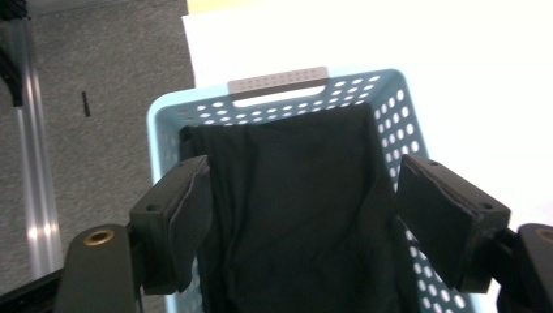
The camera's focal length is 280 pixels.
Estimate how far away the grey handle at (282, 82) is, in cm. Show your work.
Physical span ≈ 7.9 cm
Opposite edges: (228, 91), (327, 75)
Apparent span = √((327 - 228)² + (91 - 75)²) = 100 px
Depth = focal length × physical span / apparent span = 280 × 7.9 / 100 = 22.1 cm
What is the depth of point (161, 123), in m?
0.22
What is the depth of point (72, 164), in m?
0.93
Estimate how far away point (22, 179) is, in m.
0.91
